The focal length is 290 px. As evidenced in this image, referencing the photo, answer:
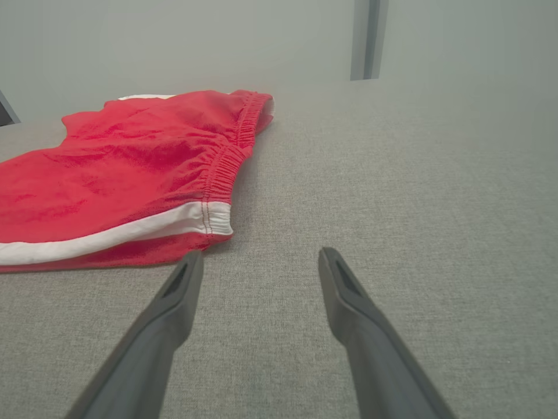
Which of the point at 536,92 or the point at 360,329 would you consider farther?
the point at 536,92

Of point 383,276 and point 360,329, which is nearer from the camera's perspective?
point 360,329

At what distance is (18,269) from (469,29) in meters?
0.88

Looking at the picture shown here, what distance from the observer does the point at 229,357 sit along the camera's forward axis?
0.485 feet

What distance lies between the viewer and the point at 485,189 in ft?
0.72

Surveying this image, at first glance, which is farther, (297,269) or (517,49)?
(517,49)

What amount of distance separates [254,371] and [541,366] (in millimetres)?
139

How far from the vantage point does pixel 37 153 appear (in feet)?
0.90

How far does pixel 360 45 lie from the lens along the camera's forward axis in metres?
0.67

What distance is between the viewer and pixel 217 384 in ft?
0.46

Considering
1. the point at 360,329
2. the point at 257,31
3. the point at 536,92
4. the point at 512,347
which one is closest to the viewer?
the point at 360,329

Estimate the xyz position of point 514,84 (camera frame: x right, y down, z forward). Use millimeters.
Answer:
(291, -155, 363)

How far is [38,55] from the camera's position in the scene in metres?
0.62

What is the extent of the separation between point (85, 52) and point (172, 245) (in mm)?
716

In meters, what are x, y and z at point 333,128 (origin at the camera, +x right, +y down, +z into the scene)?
(0.056, -0.083, 0.301)

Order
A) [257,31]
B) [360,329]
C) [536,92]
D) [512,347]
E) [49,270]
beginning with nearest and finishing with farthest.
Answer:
1. [360,329]
2. [512,347]
3. [49,270]
4. [536,92]
5. [257,31]

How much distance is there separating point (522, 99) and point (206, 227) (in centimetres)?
37.5

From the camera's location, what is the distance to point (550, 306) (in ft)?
0.52

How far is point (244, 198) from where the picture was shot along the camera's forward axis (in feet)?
0.74

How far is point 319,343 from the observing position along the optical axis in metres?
0.15

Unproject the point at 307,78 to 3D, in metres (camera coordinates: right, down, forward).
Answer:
(0.070, -0.318, 0.701)

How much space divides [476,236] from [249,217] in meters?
0.15

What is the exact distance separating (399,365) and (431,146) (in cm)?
24.6
